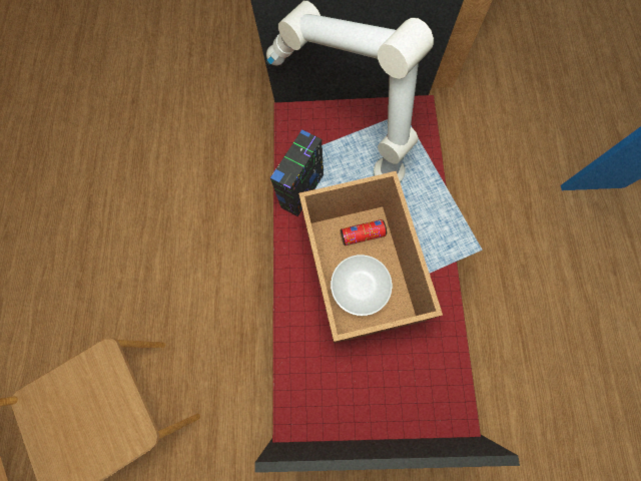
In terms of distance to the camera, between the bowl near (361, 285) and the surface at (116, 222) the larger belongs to the surface at (116, 222).
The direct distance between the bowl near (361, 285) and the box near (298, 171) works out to 0.379 metres.
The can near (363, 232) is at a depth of 1.109 metres.
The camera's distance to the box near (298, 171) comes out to 0.992 metres.
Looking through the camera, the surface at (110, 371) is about 1.384 metres away.
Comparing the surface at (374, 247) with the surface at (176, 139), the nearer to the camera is the surface at (374, 247).
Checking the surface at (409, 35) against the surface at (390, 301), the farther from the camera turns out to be the surface at (390, 301).
